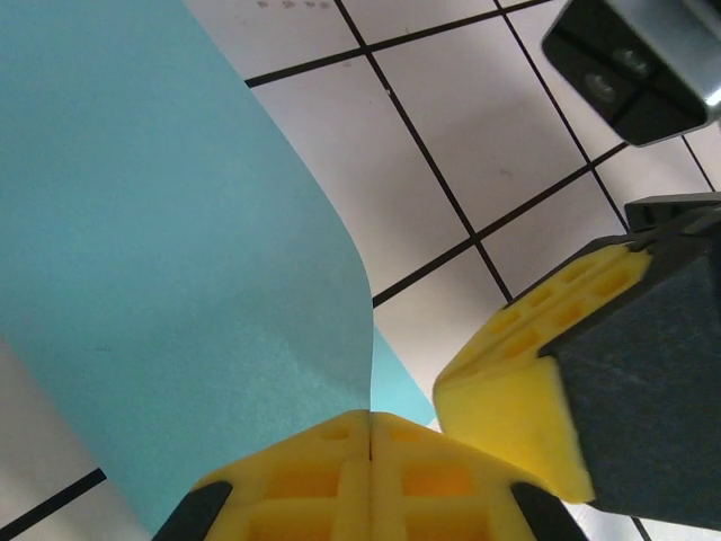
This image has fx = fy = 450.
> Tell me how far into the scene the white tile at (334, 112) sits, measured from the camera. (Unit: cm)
18.9cm
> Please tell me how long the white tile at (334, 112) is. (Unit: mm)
94mm
